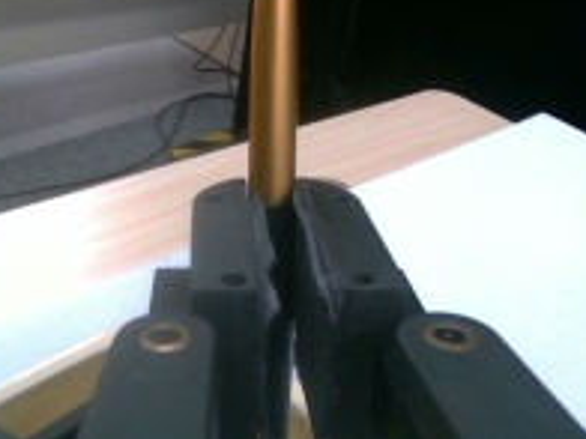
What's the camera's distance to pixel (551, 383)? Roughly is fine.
~33 centimetres.

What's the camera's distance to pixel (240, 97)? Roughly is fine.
~149 centimetres.

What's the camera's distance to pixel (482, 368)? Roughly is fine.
~7 centimetres.

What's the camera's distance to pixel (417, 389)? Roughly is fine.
~7 centimetres.

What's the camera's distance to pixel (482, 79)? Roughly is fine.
~129 centimetres.

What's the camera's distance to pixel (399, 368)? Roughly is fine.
~7 centimetres.

